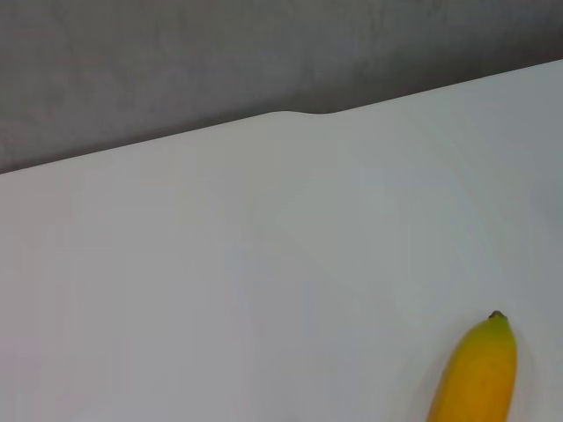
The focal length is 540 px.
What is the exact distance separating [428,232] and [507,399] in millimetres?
144

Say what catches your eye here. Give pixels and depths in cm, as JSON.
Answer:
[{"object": "banana", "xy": [480, 373], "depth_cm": 28.3}]

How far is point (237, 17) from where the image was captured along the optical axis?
468 millimetres

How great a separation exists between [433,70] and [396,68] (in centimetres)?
3.8

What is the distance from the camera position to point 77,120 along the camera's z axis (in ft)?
1.692

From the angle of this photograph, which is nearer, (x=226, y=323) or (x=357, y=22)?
(x=226, y=323)

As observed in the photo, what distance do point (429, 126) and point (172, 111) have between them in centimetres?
24.3

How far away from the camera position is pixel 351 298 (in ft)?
1.197

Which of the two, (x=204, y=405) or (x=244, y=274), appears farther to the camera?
(x=244, y=274)

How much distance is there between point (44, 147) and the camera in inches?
20.98

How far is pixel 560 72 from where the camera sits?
50.3cm

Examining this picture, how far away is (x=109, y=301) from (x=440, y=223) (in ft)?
0.824

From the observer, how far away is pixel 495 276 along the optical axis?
36.1cm

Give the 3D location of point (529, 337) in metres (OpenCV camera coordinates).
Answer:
(0.148, 0.076, 0.326)

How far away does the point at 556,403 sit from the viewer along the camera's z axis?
0.969 ft

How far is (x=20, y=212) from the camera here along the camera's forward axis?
1.602ft

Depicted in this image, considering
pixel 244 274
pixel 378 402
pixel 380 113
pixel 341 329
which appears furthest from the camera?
pixel 380 113

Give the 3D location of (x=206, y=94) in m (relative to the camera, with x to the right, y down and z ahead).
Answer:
(-0.072, -0.112, 0.516)
